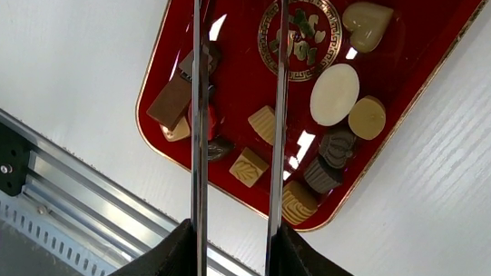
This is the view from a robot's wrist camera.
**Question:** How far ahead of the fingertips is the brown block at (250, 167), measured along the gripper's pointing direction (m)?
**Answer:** ~0.094 meters

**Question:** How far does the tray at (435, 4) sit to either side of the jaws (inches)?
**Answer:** right by 4.4 inches

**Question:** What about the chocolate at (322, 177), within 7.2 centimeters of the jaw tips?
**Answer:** no

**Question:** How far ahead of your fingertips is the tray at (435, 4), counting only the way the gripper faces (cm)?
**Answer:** ~12.4 centimeters

